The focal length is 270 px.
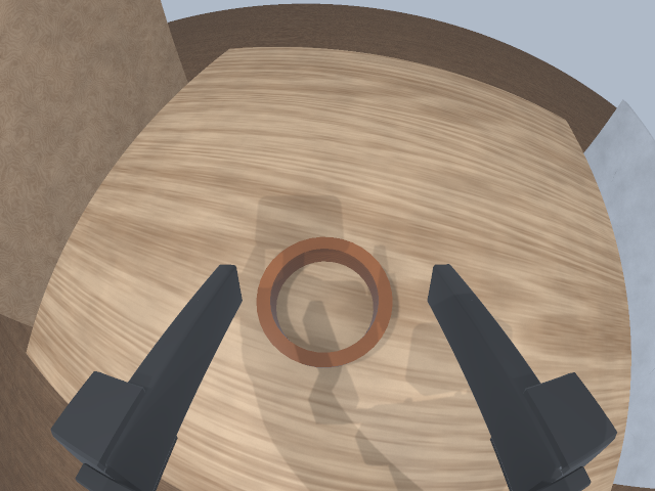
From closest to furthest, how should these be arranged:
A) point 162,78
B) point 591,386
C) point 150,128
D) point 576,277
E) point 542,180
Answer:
point 591,386 → point 576,277 → point 542,180 → point 150,128 → point 162,78

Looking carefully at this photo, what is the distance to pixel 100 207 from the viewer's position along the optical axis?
25.5 centimetres

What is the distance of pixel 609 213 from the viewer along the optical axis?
321 mm

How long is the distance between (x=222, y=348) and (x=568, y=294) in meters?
0.340

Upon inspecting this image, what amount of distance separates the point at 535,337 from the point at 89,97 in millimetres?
738

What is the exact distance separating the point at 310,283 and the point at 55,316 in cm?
30.7

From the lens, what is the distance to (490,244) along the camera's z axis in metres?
0.228

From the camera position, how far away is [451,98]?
1.129 ft

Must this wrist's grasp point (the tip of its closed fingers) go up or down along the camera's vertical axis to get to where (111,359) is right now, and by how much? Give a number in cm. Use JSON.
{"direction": "down", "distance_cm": 8.8}

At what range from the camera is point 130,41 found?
12.96 inches

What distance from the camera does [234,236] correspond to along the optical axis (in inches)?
9.17

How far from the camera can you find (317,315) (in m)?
0.201

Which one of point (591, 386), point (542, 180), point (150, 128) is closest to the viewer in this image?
point (591, 386)

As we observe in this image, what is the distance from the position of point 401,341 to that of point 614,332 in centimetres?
28.7

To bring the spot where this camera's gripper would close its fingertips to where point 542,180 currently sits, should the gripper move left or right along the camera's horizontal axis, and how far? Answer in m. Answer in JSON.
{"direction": "right", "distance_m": 0.285}

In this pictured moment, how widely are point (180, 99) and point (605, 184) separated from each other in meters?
0.834

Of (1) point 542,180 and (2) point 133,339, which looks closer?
(2) point 133,339

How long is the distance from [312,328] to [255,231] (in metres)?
0.100

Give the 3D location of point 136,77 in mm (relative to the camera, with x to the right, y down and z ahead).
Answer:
(-411, -362, 393)

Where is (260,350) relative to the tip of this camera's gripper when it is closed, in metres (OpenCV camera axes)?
(-0.054, 0.062, 0.068)

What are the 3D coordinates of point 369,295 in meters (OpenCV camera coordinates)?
(0.034, 0.039, 0.208)

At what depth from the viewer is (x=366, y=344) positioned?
6.62 inches

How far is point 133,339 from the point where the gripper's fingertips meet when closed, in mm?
201

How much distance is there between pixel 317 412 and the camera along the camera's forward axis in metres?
0.167

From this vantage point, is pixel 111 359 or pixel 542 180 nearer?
pixel 111 359

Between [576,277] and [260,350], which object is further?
[576,277]

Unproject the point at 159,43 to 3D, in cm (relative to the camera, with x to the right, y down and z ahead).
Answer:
(-38.6, -46.3, 40.4)
